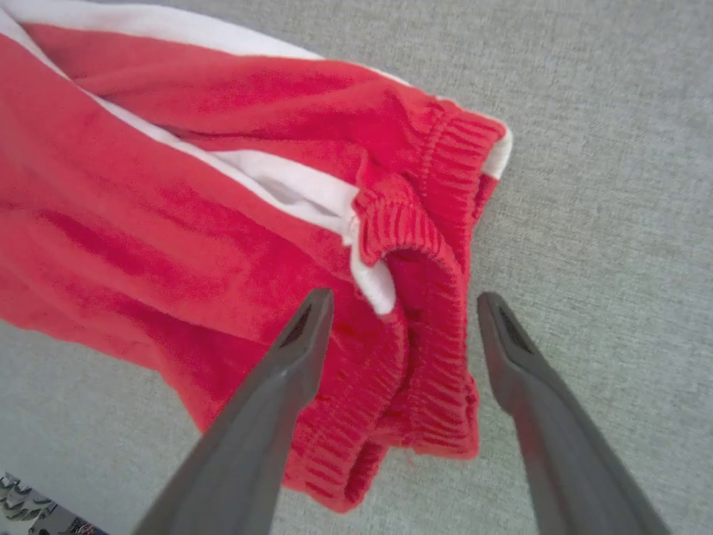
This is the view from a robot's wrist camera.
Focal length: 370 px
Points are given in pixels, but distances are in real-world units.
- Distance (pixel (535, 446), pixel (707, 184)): 0.103 m
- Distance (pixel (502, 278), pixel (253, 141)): 0.098 m
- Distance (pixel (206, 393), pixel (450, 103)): 0.127 m
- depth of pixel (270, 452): 0.069 m
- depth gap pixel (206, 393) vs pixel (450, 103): 0.037 m
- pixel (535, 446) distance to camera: 0.067 m
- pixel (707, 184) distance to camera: 0.103 m
